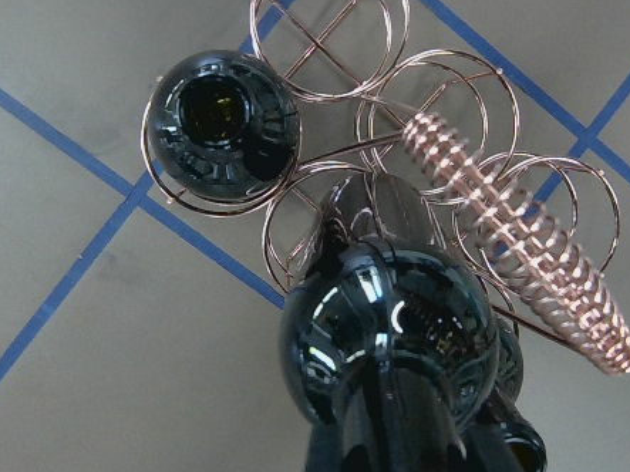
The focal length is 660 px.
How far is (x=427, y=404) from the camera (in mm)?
160

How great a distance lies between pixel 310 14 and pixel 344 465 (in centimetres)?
38.1

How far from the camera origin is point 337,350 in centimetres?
19.6

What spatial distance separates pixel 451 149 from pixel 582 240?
14.71 inches

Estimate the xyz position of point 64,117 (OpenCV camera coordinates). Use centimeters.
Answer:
(-17.2, -8.2, 46.7)

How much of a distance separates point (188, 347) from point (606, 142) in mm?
349

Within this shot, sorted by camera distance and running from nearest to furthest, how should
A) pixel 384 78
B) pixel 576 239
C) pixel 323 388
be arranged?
1. pixel 323 388
2. pixel 384 78
3. pixel 576 239

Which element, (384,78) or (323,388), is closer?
(323,388)

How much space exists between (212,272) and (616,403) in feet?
1.104

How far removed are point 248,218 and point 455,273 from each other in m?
0.292

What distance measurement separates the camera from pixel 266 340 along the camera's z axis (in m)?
0.499

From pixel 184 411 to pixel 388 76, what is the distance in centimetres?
28.9

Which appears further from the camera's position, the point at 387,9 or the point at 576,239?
the point at 576,239

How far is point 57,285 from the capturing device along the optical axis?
0.484 m

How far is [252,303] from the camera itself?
0.494 metres

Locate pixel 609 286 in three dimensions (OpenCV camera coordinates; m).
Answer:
(0.231, 0.040, 0.508)

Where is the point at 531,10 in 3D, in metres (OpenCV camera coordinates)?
(0.157, -0.164, 0.471)

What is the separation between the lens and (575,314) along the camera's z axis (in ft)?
0.556

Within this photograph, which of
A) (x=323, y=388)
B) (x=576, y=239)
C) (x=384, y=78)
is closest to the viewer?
(x=323, y=388)

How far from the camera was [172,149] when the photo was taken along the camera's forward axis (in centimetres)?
31.0

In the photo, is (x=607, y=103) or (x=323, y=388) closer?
(x=323, y=388)

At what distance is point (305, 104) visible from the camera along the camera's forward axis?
474mm

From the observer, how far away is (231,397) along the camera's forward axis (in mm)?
504
